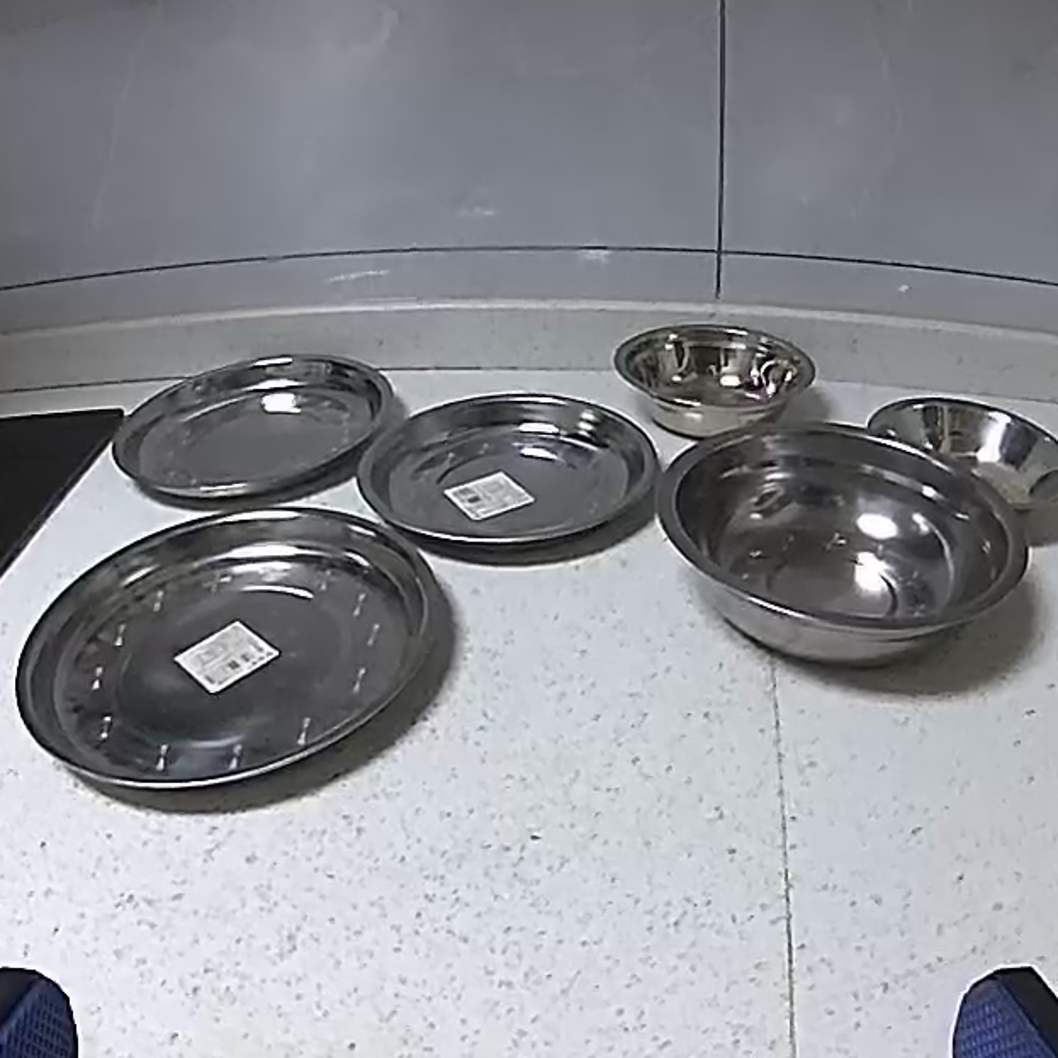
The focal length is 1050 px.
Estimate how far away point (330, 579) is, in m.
0.51
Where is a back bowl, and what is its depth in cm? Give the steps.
Location: (714, 376)
Opposite edges: (625, 381), (814, 381)
Apparent size = 814 − 625 = 189 px
True size ≈ 11.6 cm
Distance = focal length × true size ÷ apparent size = 1050 × 11.6 ÷ 189 = 64.4 cm
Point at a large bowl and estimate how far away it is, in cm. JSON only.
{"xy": [843, 540], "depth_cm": 50.9}
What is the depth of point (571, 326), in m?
0.68
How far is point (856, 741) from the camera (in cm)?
41.4
